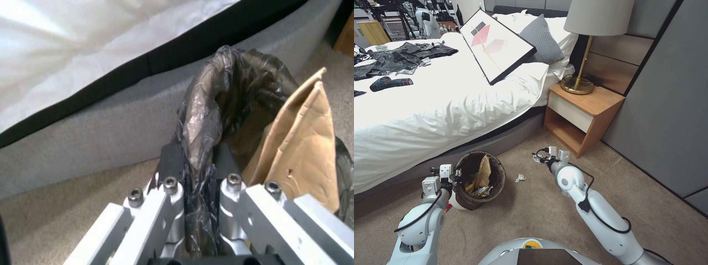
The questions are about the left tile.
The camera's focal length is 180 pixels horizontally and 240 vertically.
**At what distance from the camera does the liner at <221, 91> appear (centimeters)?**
14.9cm.

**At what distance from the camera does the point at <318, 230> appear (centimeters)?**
7.1cm.

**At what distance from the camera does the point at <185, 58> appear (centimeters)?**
36.0cm.

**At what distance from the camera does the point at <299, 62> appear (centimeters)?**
51.3cm.

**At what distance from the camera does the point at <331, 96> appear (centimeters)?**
54.0cm.

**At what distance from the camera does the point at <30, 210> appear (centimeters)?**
52.7cm.

